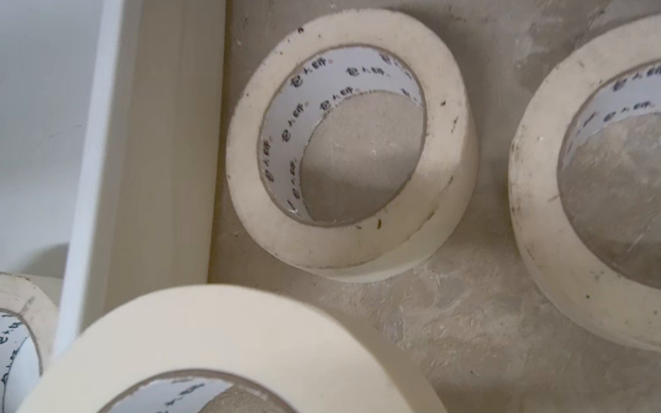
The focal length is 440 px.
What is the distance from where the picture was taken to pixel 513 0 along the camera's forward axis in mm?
224

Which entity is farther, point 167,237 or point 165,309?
point 167,237

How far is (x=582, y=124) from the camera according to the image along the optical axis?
16.8cm

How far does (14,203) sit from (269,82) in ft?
0.702

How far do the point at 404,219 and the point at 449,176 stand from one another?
24 mm

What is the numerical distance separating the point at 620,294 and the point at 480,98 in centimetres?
11.4

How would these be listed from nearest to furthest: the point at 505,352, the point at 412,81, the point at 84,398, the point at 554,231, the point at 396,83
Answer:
1. the point at 84,398
2. the point at 554,231
3. the point at 505,352
4. the point at 412,81
5. the point at 396,83

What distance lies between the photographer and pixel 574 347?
0.550 feet

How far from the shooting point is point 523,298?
0.182 m

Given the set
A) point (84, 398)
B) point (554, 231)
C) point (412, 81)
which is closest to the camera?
point (84, 398)

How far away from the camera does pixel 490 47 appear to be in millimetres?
222

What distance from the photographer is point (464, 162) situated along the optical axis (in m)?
0.178

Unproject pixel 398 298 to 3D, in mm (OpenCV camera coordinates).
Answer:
(33, 41, 206)

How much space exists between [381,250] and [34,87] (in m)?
0.297

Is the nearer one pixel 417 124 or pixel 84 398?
pixel 84 398

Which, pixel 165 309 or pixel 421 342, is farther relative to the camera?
pixel 421 342

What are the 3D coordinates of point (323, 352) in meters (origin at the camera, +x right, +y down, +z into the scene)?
(-0.001, 0.029, 0.094)

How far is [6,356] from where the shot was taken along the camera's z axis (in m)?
0.290

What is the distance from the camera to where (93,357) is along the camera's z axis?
0.115 m

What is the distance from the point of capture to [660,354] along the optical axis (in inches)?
6.04

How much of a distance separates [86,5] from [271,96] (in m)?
0.208

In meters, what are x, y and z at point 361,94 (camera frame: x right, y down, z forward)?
(0.019, -0.055, 0.246)

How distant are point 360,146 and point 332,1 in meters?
0.088
